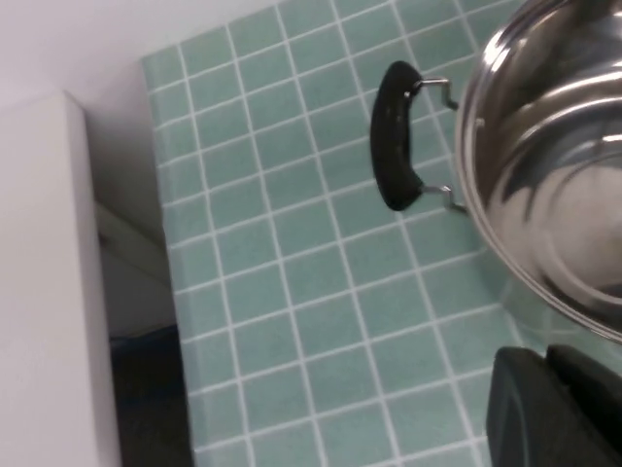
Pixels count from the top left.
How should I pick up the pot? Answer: Grip it by its handle.
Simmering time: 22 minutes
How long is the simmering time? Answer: The simmering time is 22 minutes.
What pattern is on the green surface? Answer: It has a grid of pale lines forming square tiles.
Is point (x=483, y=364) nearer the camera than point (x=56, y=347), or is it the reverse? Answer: The nearer one is point (x=483, y=364).
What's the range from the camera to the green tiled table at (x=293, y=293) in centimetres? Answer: Approximately 43.9 centimeters.
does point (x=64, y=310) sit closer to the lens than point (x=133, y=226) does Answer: yes
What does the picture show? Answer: A shiny metal pot with a black handle sits on a green tiled surface, with a white object at the left and a dark gripper part at the lower right.
